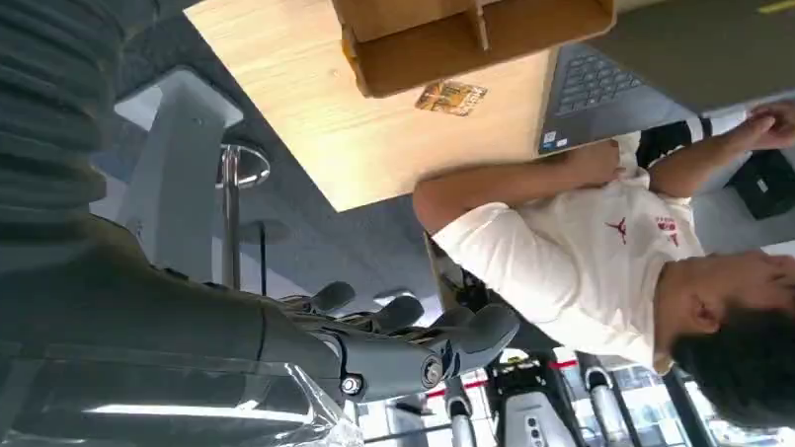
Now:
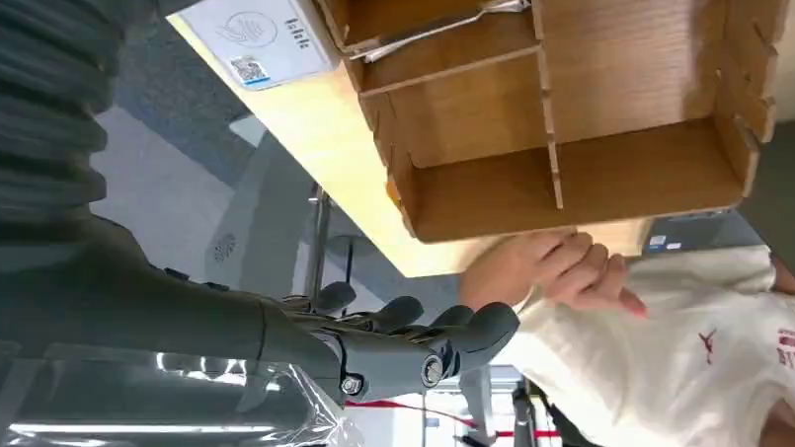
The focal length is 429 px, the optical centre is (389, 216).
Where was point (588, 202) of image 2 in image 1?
[507, 42]
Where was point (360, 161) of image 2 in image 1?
[295, 70]
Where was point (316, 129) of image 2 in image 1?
[253, 33]
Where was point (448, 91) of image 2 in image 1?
out of view
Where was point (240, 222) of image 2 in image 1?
[146, 204]
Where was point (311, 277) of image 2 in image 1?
[229, 259]
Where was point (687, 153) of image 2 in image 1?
[571, 1]
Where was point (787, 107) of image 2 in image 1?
out of view
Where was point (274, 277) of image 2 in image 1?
[192, 256]
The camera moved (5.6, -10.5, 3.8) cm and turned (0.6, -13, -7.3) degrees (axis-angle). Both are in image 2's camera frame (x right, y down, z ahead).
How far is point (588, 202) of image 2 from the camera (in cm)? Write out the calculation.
Same point in image 1: (507, 42)
Lens distortion: small
With the camera's turn undone = (507, 42) rotated by (-0.6, 13, 7.3) degrees = (644, 54)
Shift in y = 54 − 202 = -148 px
Pixels from centre = 54 − 216 = -162 px
Depth = (focal length × move down − pixels from centre × move ahead) ÷ shift = (429 × (-10.5) − (-162) × 3.8) ÷ (-148) = (-4504.5 − (-615.6)) ÷ (-148) = -3888.9 ÷ (-148) = 26.3 cm
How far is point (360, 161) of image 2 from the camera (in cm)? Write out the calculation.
Same point in image 1: (295, 70)
Lens distortion: small
With the camera's turn undone = (295, 70) rotated by (-0.6, 13, 7.3) degrees = (412, 73)
Shift in y = 73 − 161 = -88 px
Pixels from centre = 73 − 216 = -143 px
Depth = (focal length × move down − pixels from centre × move ahead) ÷ shift = (429 × (-10.5) − (-143) × 3.8) ÷ (-88) = (-4504.5 − (-543.4)) ÷ (-88) = -3961.1 ÷ (-88) = 45.0 cm
